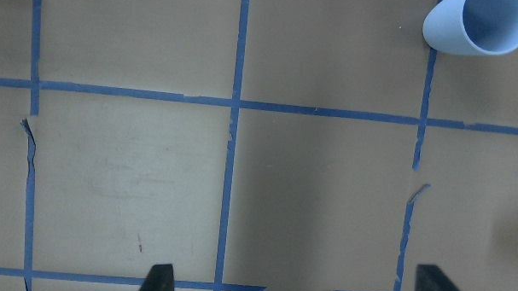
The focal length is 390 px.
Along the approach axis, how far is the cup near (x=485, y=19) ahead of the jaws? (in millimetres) 307
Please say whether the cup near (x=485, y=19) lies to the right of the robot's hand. yes
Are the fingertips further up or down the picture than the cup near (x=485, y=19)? down
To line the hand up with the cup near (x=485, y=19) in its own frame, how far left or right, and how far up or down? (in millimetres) right: 244, up: 155
